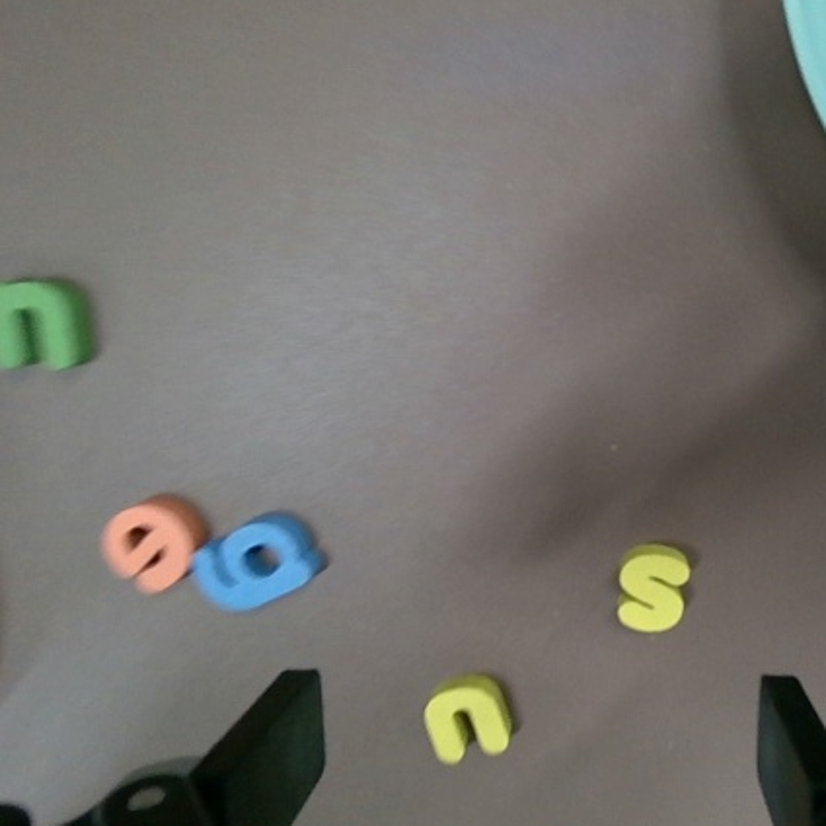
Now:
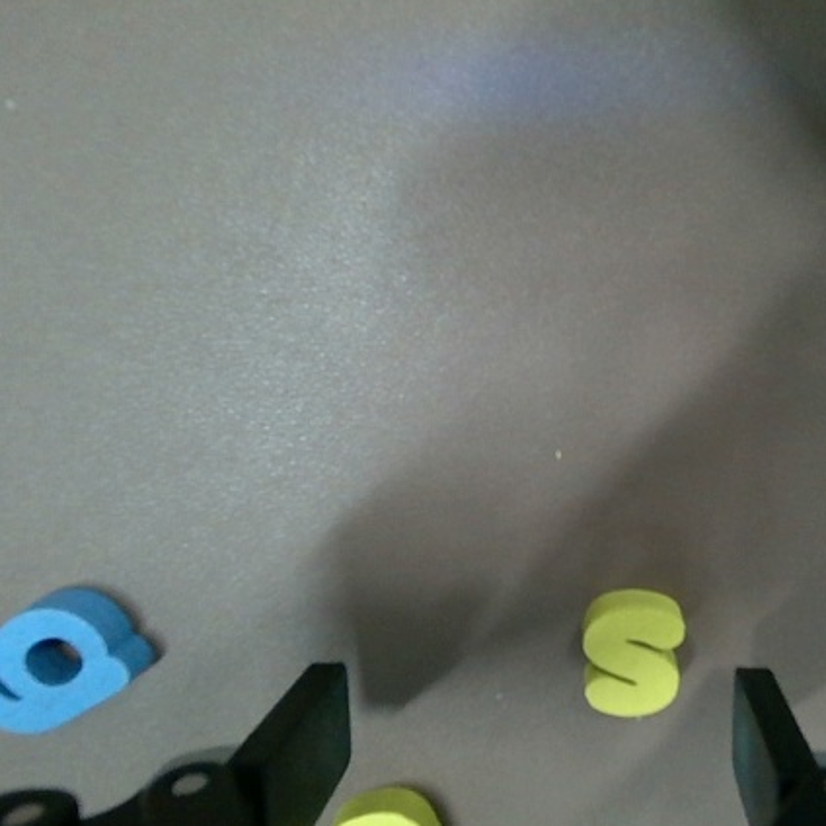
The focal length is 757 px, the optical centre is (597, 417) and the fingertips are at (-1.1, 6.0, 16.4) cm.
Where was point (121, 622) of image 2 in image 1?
[306, 538]
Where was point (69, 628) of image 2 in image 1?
[273, 539]
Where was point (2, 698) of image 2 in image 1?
[222, 584]
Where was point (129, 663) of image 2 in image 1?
[310, 567]
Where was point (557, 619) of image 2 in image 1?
[602, 559]
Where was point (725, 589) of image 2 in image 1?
[720, 548]
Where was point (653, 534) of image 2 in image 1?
[673, 507]
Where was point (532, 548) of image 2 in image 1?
[590, 509]
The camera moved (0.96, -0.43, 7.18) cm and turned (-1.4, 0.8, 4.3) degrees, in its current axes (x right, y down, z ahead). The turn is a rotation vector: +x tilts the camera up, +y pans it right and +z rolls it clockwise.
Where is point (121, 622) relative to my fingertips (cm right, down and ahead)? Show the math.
Match in image 1: (306, 538)
Lens distortion: small
Without the rotation = (306, 538) rotated by (1.4, -0.8, -4.3) degrees = (304, 542)
Disparity in x = 304 - 121 = 183 px
Pixels from centre = 304 - 597 = -293 px
Depth = (focal length * move right - pixels from centre * move ahead) / disparity = (757 * 0.96 - (-293) * 7.18) / 183 = (726.72 - (-2103.74)) / 183 = 2830.46 / 183 = 15.5 cm
Right of the camera ~ -9.9 cm
Down from the camera ~ 4.2 cm
Offset = (right, down, depth) - fingertips = (-9.9, 4.2, 15.5) - (-1.1, 6.0, 16.4) = (-8.8, -1.8, -0.9) cm
Is that point where the fingertips would close? no
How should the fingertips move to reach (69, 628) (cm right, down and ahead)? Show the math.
Match in image 1: (273, 539)
Lens distortion: small
Without the rotation = (273, 539) rotated by (1.4, -0.8, -4.3) degrees = (271, 545)
Disparity in x = 271 - 69 = 202 px
Pixels from centre = 271 - 597 = -326 px
Depth = (focal length * move right - pixels from centre * move ahead) / disparity = (757 * 0.96 - (-326) * 7.18) / 202 = (726.72 - (-2340.68)) / 202 = 3067.4 / 202 = 15.2 cm
Right of the camera ~ -10.8 cm
Down from the camera ~ 4.3 cm
Offset = (right, down, depth) - fingertips = (-10.8, 4.3, 15.2) - (-1.1, 6.0, 16.4) = (-9.7, -1.7, -1.2) cm
Is that point where the fingertips would close? no
